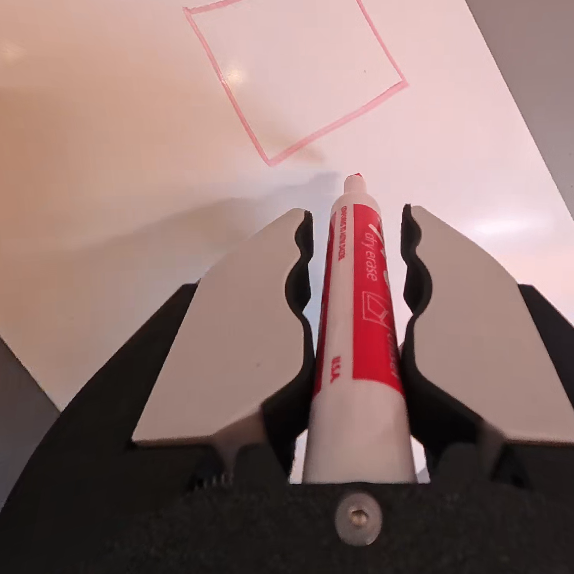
1. Is the red marker at pixel (359, 304) nearer the camera than the white whiteboard at pixel (12, 82), or is it the reverse?
The red marker is nearer.
2. depth of the spot at (439, 435)
Measure in mm. No need to be exact.
Around 71 mm.
3. From where this photo was taken, how far away is the closed square at pixel (295, 57)? Measure in mm. No need to be exact.
Close to 153 mm.
4. i need the depth for the spot at (150, 124)
Measure in mm. No need to be exact.
Close to 162 mm.
